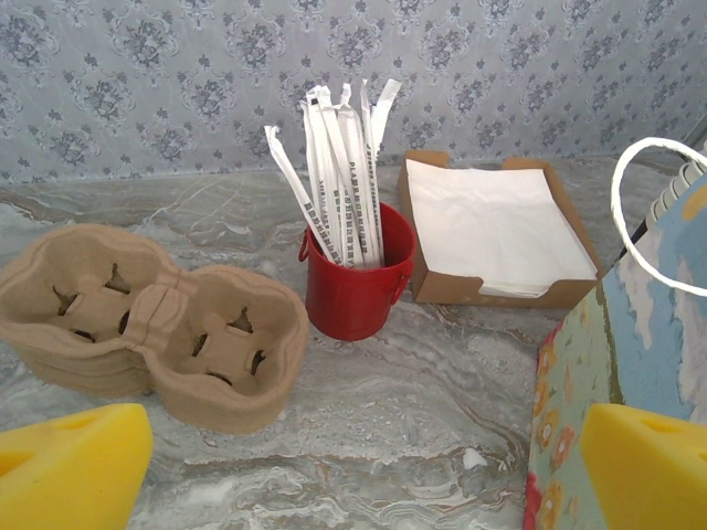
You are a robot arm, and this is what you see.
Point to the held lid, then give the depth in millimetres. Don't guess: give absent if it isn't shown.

absent

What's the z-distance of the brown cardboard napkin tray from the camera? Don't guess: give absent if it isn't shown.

~473 mm.

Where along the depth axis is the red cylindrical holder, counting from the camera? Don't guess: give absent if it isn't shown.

~393 mm.

